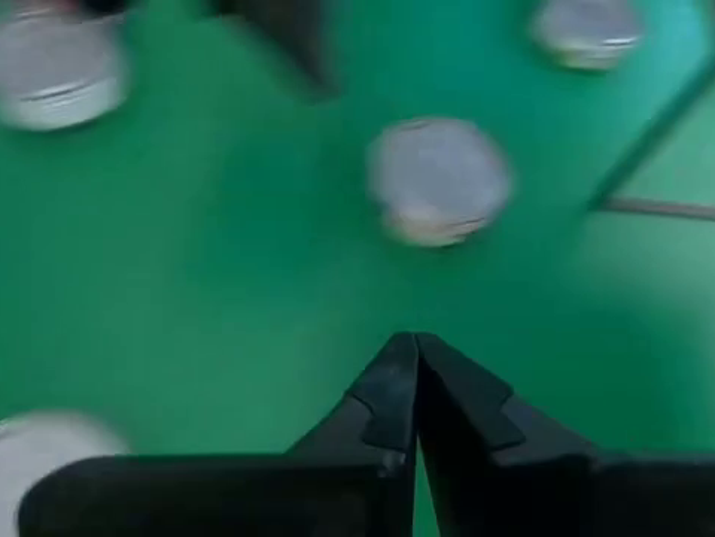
[request] Of point (407,348) and the silver tin at (440,179), which one is farther from the camera?
[reply] the silver tin at (440,179)
[request] Distance between point (609,96) and the silver tin at (440,179) please
[reply] 21.8 centimetres
[request] Of point (609,96) and point (505,251), which lies nearer to the camera?
[reply] point (505,251)
[request] I'm trying to figure out how much farther back point (146,66) is than point (341,366). Any idea?
[reply] 8.7 centimetres
[request] What is the Euclidean distance between point (407,348) and point (341,366)?
[reply] 18.9 centimetres
[request] depth of point (538,181)
[reply] 35.9 centimetres
[request] Give me the depth of point (498,287).
[reply] 31.4 centimetres
[request] How far are point (146,66) and point (505,251) from each other?
[reply] 29.7 centimetres
